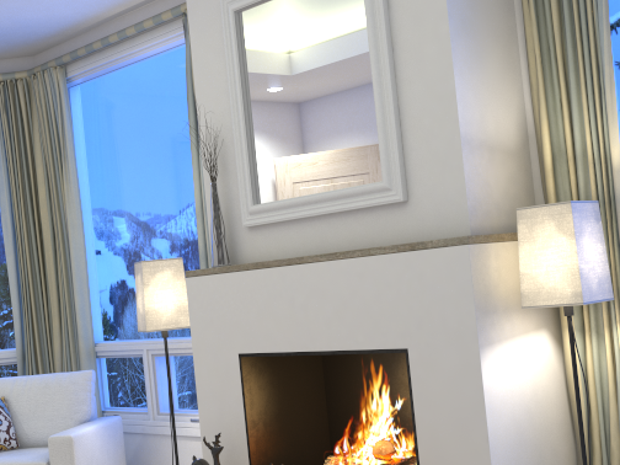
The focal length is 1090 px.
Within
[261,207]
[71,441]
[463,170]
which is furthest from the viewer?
[71,441]

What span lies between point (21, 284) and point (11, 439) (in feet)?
3.80

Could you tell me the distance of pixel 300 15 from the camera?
4131 mm

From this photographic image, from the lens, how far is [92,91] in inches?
234

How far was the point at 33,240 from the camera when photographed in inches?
242

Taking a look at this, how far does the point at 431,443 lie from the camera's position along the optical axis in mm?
3648

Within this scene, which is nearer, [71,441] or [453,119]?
[453,119]

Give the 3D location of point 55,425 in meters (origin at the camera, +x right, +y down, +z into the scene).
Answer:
(-1.25, 0.95, 5.28)

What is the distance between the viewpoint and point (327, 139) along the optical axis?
406 centimetres

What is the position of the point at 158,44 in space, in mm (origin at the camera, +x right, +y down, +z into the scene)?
(-759, -936, 5419)

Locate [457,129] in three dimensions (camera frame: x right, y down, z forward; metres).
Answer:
(0.48, -0.34, 3.65)

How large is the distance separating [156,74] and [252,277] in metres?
1.72

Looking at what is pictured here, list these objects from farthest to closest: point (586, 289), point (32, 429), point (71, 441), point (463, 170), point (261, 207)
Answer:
point (32, 429), point (71, 441), point (261, 207), point (463, 170), point (586, 289)

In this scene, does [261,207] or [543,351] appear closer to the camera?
[543,351]

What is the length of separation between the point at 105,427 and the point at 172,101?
65.2 inches

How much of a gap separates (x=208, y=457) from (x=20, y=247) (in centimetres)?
224

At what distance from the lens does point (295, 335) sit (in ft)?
13.4

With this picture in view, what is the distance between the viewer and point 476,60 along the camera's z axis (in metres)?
3.75

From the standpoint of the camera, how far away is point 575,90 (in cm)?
371

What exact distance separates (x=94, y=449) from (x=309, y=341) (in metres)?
1.58

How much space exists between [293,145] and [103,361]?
7.40ft

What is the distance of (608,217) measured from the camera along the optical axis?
3.63 metres

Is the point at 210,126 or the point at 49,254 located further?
the point at 49,254
